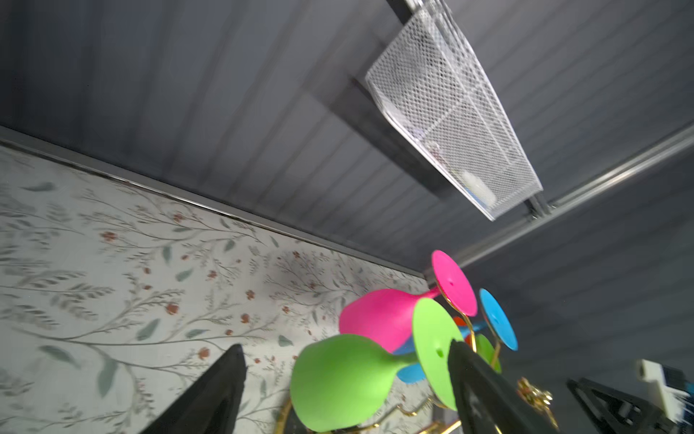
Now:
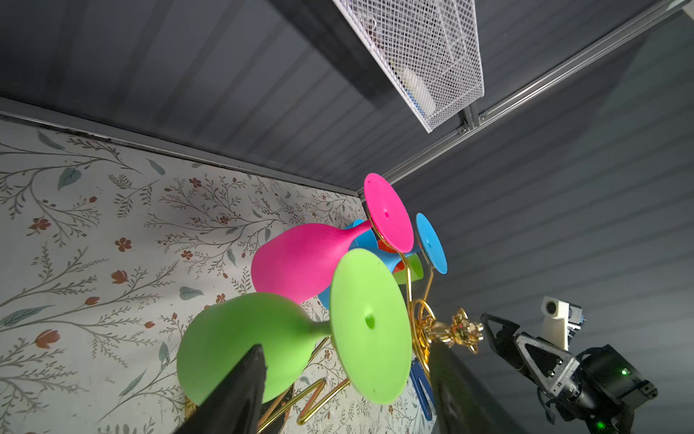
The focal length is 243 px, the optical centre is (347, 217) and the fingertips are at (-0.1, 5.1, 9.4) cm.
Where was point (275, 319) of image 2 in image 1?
[365, 351]
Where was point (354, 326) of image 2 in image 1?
[428, 354]
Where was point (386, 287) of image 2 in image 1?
[451, 330]
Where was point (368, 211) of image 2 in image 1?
[435, 281]
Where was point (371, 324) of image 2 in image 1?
[440, 354]
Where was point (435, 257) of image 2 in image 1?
[502, 331]
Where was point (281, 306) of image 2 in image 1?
[368, 342]
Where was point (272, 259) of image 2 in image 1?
[357, 313]
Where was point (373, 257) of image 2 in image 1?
[440, 307]
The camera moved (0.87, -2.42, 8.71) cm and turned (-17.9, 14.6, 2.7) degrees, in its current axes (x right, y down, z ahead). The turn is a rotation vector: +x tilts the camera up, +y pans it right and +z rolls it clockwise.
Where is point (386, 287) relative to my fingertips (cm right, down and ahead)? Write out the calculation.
In image 1: (451, 330)
Lens distortion: small, but non-square pixels can throw off triangulation
Depth by eye ≈ 15.8 cm
Right of the camera ≈ 2.6 cm
Down from the camera ≈ 4.2 cm
From the fingertips = (right, down, depth) - fingertips = (2.6, 4.2, 15.8) - (-0.1, 5.1, 9.4) = (2.7, -0.9, 6.4) cm
Between the fingers? no
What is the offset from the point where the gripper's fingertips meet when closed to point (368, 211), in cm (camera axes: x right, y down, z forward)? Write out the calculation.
In image 1: (435, 281)
Lens distortion: small, but non-square pixels can throw off triangulation
Depth by eye ≈ 19.7 cm
Right of the camera = (x - centre x) * depth / focal length = (368 - 347) * 19.7 / 243 = 1.7 cm
Down from the camera = (y - centre y) * depth / focal length = (211 - 217) * 19.7 / 243 = -0.5 cm
From the fingertips = (right, down, depth) - fingertips = (1.7, -0.5, 19.7) - (-0.1, 5.1, 9.4) = (1.8, -5.6, 10.3) cm
Between the fingers? no
